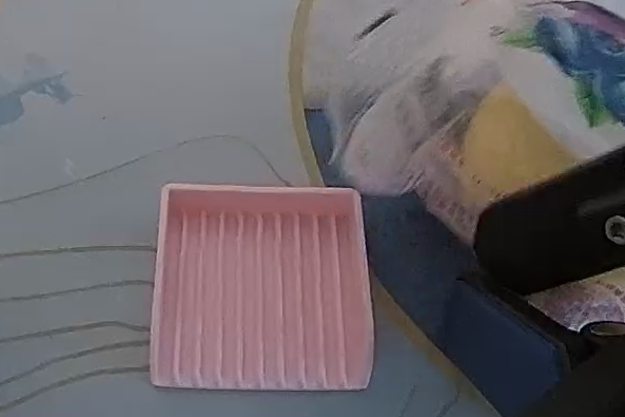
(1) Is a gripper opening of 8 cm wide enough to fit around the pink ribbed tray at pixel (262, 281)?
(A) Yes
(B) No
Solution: A
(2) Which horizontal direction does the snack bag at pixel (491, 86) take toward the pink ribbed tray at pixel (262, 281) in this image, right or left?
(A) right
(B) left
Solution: B
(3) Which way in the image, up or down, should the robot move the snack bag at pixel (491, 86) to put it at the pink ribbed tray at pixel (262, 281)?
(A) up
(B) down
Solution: B
